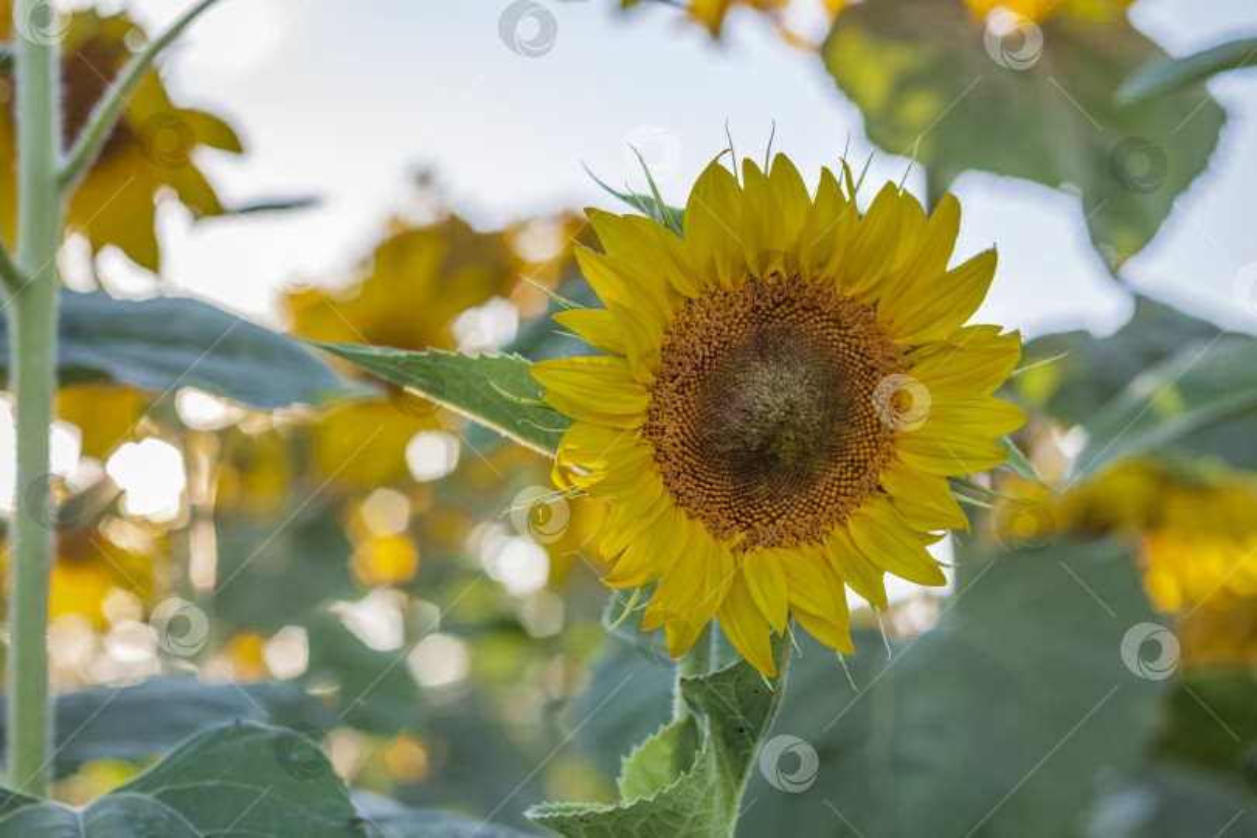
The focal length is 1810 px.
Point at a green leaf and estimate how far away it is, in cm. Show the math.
Location: (467, 387)
Endpoints: (318, 343), (567, 424)
Size in the image = √((567 − 318)² + (424 − 343)²) = 262 px
True size ≈ 9.4 cm
Depth = focal length × true size ÷ size in the image = 1810 × 9.4 ÷ 262 = 64.9 cm
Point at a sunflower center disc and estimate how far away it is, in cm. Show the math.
Location: (772, 410)
Endpoints: (744, 543), (796, 280)
Size in the image = √((796 − 744)² + (543 − 280)²) = 268 px
True size ≈ 9.7 cm
Depth = focal length × true size ÷ size in the image = 1810 × 9.7 ÷ 268 = 65.5 cm
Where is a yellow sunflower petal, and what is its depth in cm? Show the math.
Location: (716, 227)
Endpoints: (713, 162), (719, 284)
Size in the image = √((719 − 713)² + (284 − 162)²) = 122 px
True size ≈ 4.2 cm
Depth = focal length × true size ÷ size in the image = 1810 × 4.2 ÷ 122 = 62.3 cm
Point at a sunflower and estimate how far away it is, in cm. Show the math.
Location: (779, 402)
Endpoints: (672, 654), (886, 188)
Size in the image = √((886 − 672)² + (654 − 188)²) = 513 px
True size ≈ 18.2 cm
Depth = focal length × true size ÷ size in the image = 1810 × 18.2 ÷ 513 = 64.2 cm
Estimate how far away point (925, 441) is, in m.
0.64
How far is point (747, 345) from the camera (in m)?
0.66
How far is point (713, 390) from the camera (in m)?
0.66
